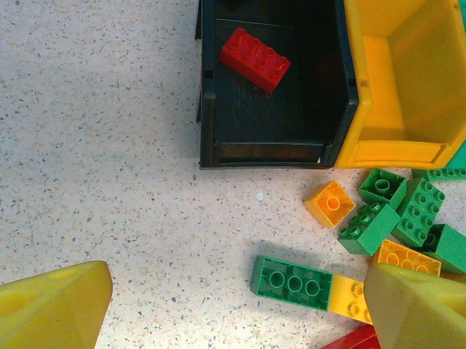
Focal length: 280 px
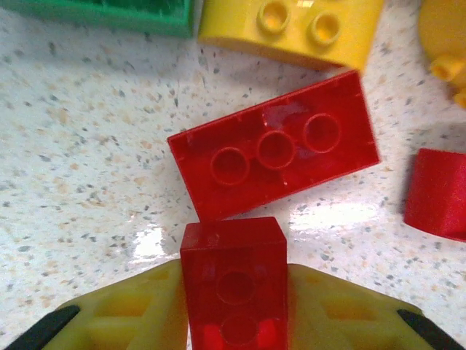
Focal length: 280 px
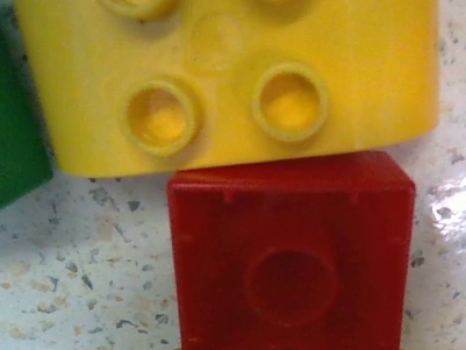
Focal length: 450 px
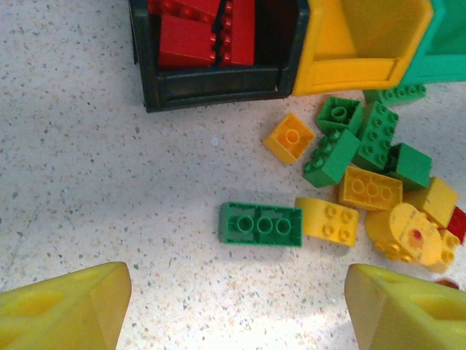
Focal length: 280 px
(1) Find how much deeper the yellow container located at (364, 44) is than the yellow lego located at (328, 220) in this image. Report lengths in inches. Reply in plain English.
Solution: 2.1 inches behind.
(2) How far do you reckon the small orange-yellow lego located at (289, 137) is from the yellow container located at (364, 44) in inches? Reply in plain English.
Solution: About 5.6 inches, straight-line.
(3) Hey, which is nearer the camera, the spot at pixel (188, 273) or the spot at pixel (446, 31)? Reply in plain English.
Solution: The spot at pixel (188, 273) is nearer.
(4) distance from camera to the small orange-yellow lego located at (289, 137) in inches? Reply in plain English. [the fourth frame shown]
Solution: About 9.8 inches.
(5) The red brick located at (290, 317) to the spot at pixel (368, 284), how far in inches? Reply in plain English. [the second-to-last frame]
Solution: Somewhere around 0.5 inches.
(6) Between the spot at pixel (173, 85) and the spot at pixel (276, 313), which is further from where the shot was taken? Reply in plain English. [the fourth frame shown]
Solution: That would be the spot at pixel (276, 313).
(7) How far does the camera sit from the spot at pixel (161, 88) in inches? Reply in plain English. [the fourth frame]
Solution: I'd estimate 7.7 inches.
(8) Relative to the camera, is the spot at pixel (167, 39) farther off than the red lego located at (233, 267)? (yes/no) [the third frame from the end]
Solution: yes
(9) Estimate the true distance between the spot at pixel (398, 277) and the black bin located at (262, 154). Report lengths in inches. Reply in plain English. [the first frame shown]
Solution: roughly 6.7 inches
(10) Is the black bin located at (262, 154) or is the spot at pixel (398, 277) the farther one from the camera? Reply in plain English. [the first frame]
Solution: The black bin located at (262, 154) is more distant.
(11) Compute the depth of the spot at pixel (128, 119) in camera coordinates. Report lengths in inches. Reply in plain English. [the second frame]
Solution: The spot at pixel (128, 119) sits about 4.3 inches away.
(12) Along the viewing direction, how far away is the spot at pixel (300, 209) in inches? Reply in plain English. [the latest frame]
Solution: The spot at pixel (300, 209) sits about 9.0 inches away.
